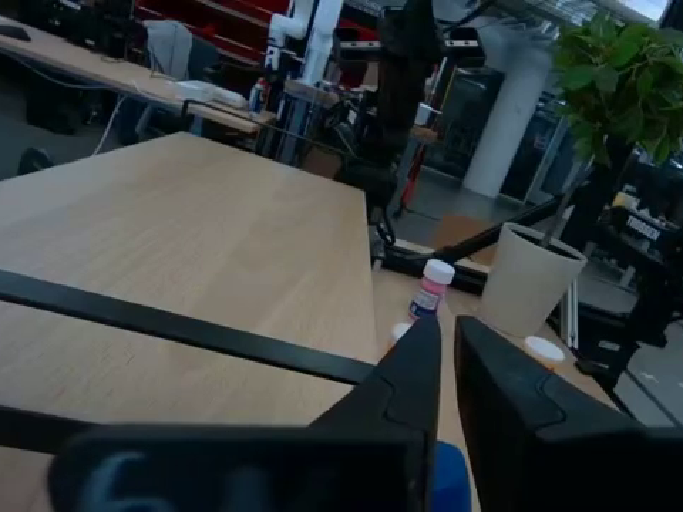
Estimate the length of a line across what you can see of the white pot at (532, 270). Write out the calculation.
Physical size ≈ 10.8 cm
Edge pixels: (491, 268), (559, 299)
Size in pixels = √((559 - 491)² + (299 - 268)²) = 75 px
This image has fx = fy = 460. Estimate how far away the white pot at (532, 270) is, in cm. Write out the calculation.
Distance from the camera = focal length × physical size / size in pixels = 460 × 10.8 / 75 = 66.2 cm
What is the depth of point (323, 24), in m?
2.15
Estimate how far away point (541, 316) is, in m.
0.68
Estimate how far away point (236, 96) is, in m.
2.25
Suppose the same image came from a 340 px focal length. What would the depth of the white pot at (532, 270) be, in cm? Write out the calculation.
Distance from the camera = focal length × physical size / size in pixels = 340 × 10.8 / 75 = 49.0 cm
